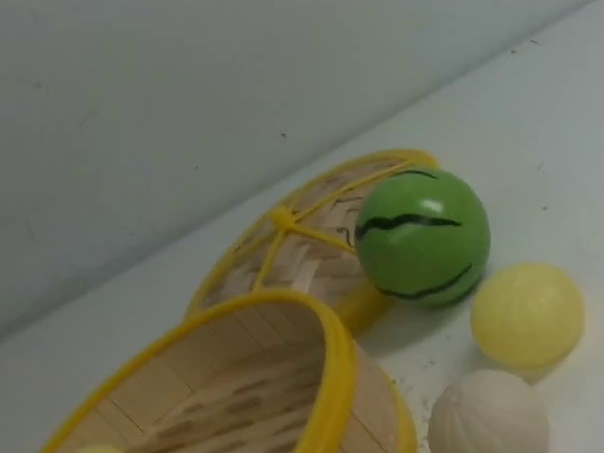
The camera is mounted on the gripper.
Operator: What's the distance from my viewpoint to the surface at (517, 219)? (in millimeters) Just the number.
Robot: 516
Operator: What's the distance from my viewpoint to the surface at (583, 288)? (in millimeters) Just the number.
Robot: 430
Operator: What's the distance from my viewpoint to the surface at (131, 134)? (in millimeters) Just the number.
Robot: 821
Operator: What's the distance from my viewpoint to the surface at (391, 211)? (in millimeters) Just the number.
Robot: 469
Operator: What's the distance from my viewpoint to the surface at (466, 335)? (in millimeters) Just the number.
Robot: 463
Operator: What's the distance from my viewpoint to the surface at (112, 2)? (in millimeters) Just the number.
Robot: 753
